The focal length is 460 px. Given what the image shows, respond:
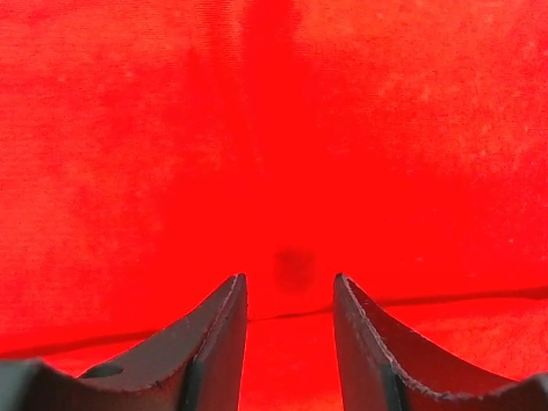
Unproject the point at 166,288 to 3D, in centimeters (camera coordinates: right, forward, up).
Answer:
(-4.3, 18.3, -3.3)

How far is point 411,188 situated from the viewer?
16.8cm

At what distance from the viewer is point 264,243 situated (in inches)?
6.92

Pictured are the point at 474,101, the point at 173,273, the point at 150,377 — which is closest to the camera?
the point at 150,377

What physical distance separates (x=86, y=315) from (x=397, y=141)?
14.2cm

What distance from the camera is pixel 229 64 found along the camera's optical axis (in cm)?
16.1

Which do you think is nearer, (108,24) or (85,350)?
(108,24)

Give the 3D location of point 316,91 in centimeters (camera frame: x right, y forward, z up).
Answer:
(1.5, 16.1, 4.0)

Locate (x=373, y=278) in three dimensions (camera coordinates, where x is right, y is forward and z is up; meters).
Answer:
(0.039, 0.177, -0.029)

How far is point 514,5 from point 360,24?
5.1cm

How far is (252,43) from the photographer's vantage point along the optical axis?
0.159m

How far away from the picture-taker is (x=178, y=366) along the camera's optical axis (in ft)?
0.245

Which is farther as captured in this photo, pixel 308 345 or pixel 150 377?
pixel 308 345

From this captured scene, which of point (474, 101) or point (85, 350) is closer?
point (474, 101)

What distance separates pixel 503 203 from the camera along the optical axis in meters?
0.167

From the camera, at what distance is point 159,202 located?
0.175 metres

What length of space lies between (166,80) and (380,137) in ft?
0.255

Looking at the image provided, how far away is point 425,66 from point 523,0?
0.037 meters

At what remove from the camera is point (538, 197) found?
0.543 feet

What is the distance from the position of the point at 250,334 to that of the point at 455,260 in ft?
0.287

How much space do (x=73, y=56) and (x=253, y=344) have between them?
0.127 metres

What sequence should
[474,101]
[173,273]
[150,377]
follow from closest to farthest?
1. [150,377]
2. [474,101]
3. [173,273]

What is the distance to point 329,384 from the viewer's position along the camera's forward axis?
0.623 feet
